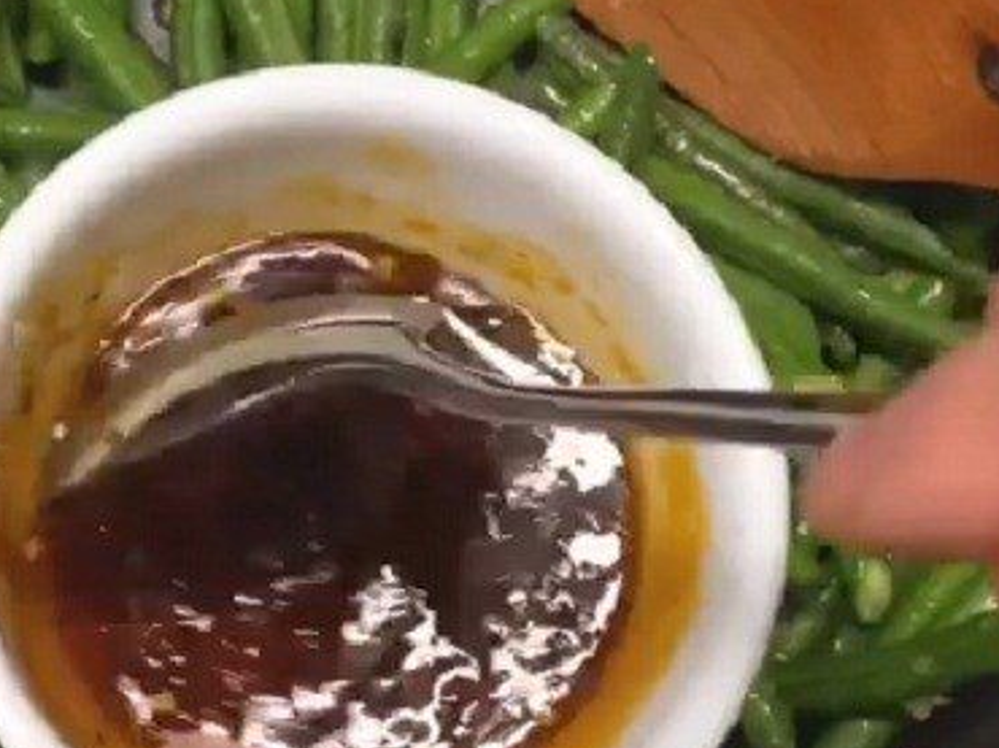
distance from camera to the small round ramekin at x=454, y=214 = 376 mm.
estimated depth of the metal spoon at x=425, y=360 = 365 mm.
